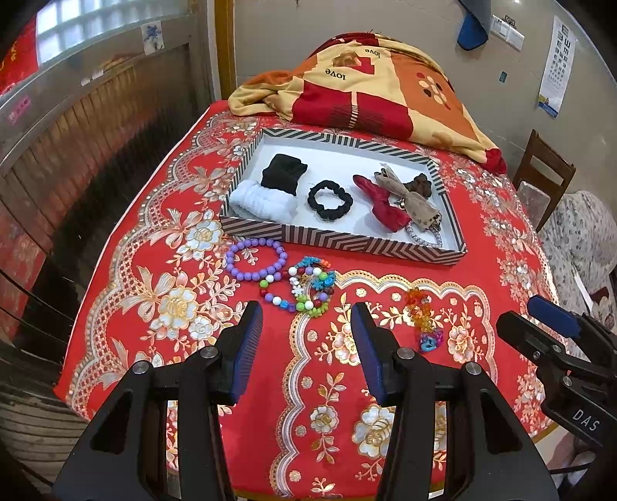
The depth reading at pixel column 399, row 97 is 46.8cm.
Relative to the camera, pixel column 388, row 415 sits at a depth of 19.3cm.
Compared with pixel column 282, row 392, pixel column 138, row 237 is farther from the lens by 8.0cm.
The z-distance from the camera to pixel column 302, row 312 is 25.0cm.
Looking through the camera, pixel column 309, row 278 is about 26.3cm away.
